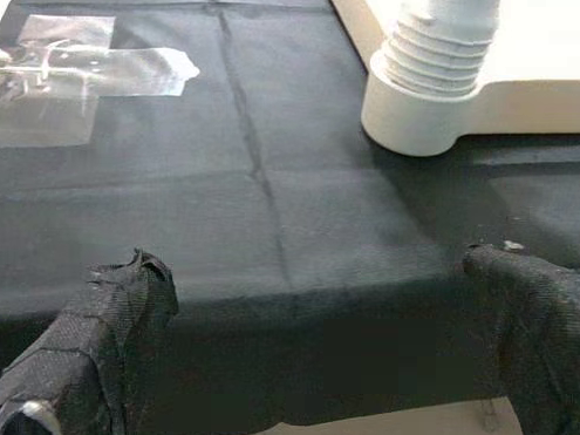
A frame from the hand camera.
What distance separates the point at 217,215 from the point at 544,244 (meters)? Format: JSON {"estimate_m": 0.160}
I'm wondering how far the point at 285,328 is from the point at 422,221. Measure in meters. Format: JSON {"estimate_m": 0.089}
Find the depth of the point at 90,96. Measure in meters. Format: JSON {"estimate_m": 0.295}
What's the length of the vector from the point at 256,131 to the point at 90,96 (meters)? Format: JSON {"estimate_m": 0.106}
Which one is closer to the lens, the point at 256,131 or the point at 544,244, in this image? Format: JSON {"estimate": "point at 544,244"}
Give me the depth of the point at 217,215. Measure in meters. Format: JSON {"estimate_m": 0.233}
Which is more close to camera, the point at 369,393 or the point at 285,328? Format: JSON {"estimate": "point at 285,328"}
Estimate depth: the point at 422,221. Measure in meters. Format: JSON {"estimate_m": 0.240}
